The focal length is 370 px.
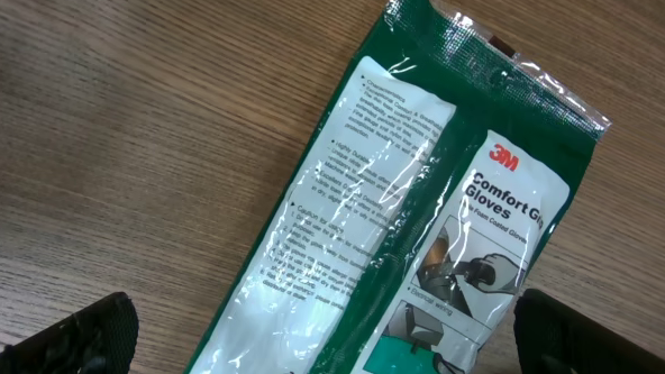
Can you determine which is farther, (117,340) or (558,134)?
(558,134)

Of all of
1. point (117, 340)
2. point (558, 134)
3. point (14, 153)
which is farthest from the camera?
point (558, 134)

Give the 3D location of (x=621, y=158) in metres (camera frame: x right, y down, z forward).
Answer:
(0.169, -0.016, 0.213)

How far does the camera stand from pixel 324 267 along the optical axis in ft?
0.550

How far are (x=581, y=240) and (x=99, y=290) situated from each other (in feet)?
0.827

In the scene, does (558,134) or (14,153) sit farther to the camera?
(558,134)

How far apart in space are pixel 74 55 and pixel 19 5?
0.097 feet

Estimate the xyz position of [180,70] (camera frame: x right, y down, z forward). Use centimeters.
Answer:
(-7.0, -5.4, 16.6)

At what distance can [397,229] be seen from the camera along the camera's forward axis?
174 mm

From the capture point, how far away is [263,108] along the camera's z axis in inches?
6.85

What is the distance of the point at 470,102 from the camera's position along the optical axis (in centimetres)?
17.8

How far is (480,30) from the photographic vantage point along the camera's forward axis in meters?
0.185

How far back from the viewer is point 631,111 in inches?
8.42

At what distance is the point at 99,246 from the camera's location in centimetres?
16.1

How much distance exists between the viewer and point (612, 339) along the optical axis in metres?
0.068

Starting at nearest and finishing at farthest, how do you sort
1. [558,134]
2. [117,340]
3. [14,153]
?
1. [117,340]
2. [14,153]
3. [558,134]

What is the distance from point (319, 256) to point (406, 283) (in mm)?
46

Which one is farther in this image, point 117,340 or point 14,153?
point 14,153

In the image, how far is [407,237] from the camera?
0.577 feet

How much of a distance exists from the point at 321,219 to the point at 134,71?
10.9 cm

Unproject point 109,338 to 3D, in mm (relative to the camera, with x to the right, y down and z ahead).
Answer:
(-49, 34, 80)

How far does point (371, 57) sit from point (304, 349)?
138 millimetres

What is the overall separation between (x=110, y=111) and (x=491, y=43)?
0.609ft
